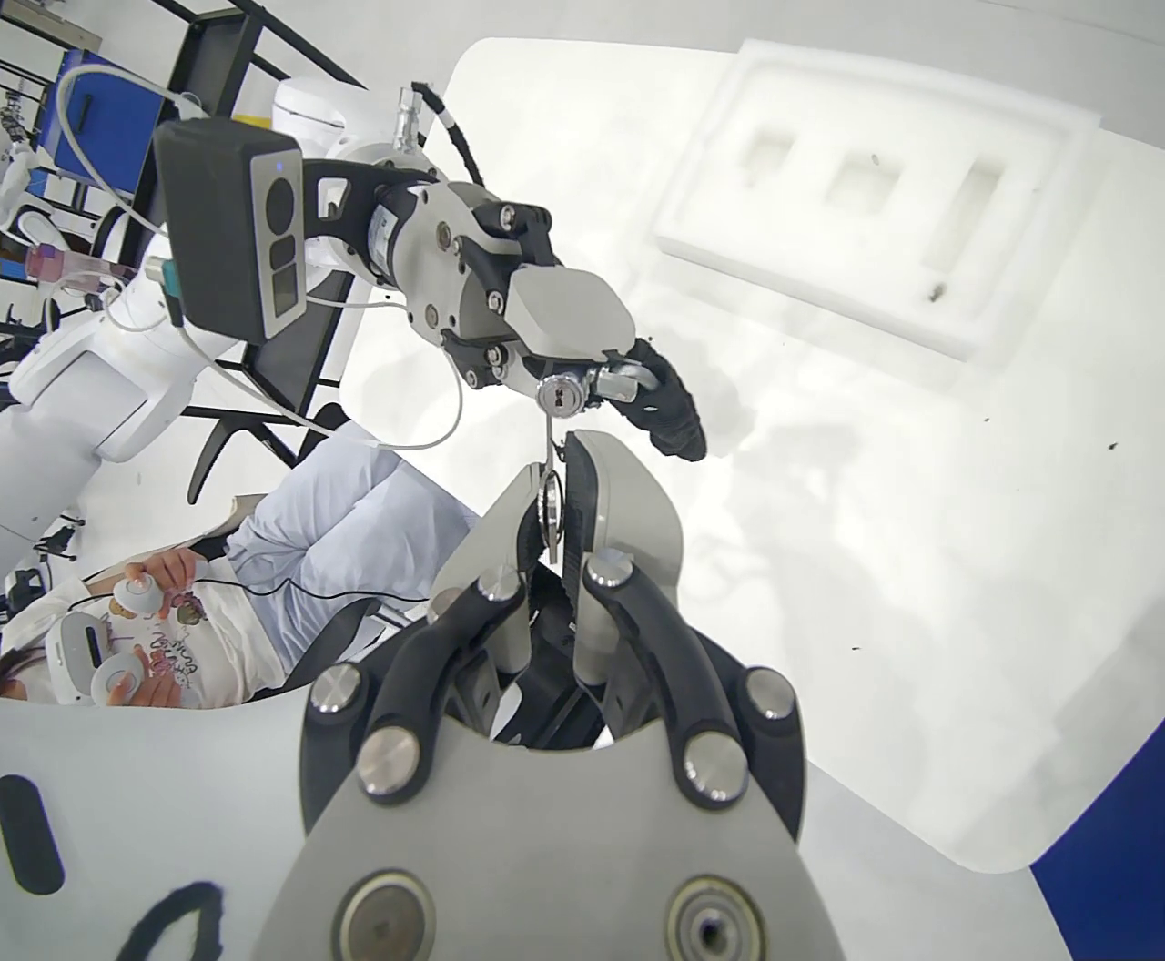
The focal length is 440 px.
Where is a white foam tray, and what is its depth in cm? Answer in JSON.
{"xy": [899, 198], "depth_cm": 34.4}
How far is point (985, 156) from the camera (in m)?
0.312
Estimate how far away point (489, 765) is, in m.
0.057
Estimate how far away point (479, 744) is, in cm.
6.0
